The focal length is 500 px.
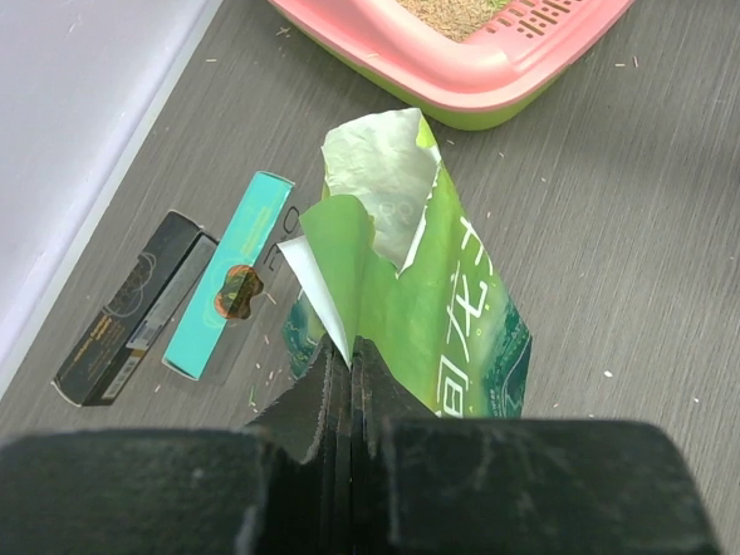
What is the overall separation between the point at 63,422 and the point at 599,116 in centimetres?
57.7

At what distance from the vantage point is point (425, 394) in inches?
8.18

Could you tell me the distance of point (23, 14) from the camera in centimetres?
42.6

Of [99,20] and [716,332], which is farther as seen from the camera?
[99,20]

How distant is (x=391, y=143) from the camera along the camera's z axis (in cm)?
24.0

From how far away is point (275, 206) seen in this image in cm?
43.0

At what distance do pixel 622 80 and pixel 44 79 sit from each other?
538mm

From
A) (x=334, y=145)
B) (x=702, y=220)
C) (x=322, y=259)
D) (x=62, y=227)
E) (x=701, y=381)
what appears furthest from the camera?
(x=62, y=227)

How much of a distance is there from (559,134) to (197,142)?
0.363 metres

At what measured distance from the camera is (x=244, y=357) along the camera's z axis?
446mm

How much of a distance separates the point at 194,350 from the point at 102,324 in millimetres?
96

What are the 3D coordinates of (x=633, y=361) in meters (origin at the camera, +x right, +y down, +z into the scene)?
(0.205, 0.065, 0.383)

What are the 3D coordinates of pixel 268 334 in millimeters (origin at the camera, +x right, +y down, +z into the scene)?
(-93, 52, 447)

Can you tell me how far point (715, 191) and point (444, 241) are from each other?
31.1cm

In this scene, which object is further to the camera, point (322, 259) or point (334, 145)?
point (334, 145)

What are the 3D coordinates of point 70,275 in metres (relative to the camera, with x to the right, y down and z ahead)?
(-0.315, -0.002, 0.509)

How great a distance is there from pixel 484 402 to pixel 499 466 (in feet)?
0.808

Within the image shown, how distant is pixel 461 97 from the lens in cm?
38.1

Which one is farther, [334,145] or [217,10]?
[217,10]

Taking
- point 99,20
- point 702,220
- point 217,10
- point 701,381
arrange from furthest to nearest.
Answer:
1. point 217,10
2. point 99,20
3. point 702,220
4. point 701,381

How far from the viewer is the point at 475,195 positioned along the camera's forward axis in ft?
1.463

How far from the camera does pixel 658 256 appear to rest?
40.1cm

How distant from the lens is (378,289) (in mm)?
194
